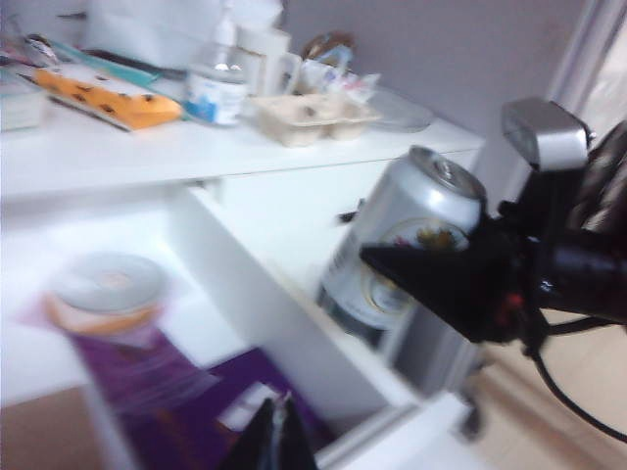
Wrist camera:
**Work out how far the spot at pixel (x=217, y=59) is from the spot at pixel (x=378, y=65). Answer in inches.**
roughly 22.0 inches

**Is the spot at pixel (x=217, y=59) farther from the camera than the spot at pixel (x=223, y=374), or is it the other way around?**
It would be the spot at pixel (x=217, y=59).

**I want to know how far the spot at pixel (x=592, y=290) is from the camera. Answer in inches.**
It's 10.9 inches away.

**camera to the spot at pixel (x=575, y=99) distance pls
Answer in inches.**
I'd say 29.9 inches.

**Which of the spot at pixel (x=424, y=363) and the spot at pixel (x=415, y=263) is at the greater distance from the camera?**
Looks like the spot at pixel (x=424, y=363).

